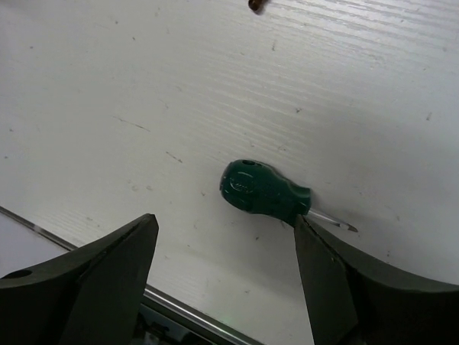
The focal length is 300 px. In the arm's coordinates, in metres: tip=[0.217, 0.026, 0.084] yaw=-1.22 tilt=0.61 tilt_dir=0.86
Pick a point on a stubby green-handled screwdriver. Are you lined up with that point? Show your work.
Stubby green-handled screwdriver: at (253, 187)
Where the gripper would land if lowered vertically: (252, 189)
Error right in the image ≈ 0.000 m
Error up in the image ≈ 0.001 m
Image right, in the arm's axes = (cos(yaw), sin(yaw)) = (cos(-1.22), sin(-1.22)) = (0.344, -0.939)
Image up, in the arm's axes = (-sin(yaw), cos(yaw)) = (0.939, 0.344)
Move = error right · image right + error up · image up = 0.000 · (0.344, -0.939) + 0.001 · (0.939, 0.344) = (0.001, 0.000) m
New position = tip + move = (0.217, 0.026) + (0.001, 0.000) = (0.218, 0.026) m
Distance to move = √(0.001² + 0.000²) = 0.001 m
Lined up (within 0.02 m)? 0.001 < 0.02, so yes
